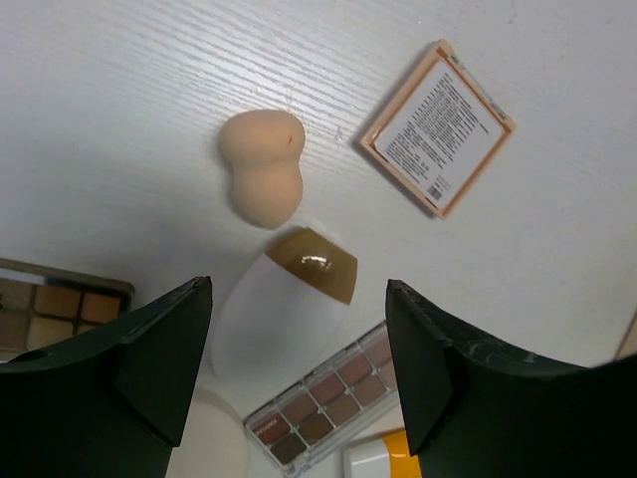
To get to the long palette in this view, which way must the square compact slide, left or right?

Left

Relative to where the square compact is in the frame, is the long palette up or down?

Down

